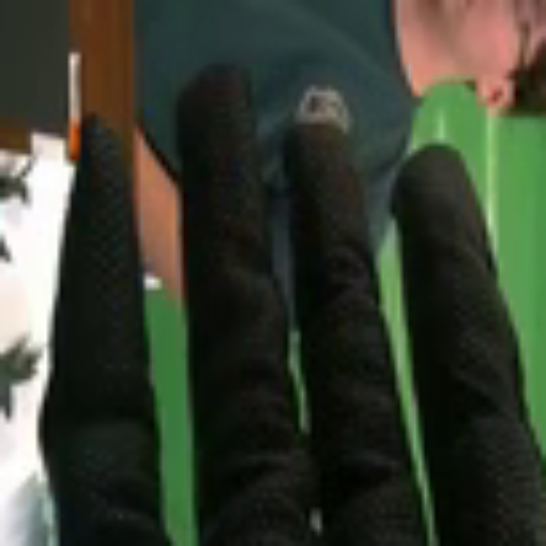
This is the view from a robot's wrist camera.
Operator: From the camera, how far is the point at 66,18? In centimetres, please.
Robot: 39.8 centimetres.
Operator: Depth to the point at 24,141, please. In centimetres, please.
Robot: Looks like 34.3 centimetres.
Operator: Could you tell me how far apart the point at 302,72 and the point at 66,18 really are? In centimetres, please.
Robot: It's about 50.6 centimetres.
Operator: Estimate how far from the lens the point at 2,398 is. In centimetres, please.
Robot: It's 31.8 centimetres away.
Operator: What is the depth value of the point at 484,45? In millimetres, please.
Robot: 844 millimetres, roughly.
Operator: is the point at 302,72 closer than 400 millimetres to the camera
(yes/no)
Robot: no
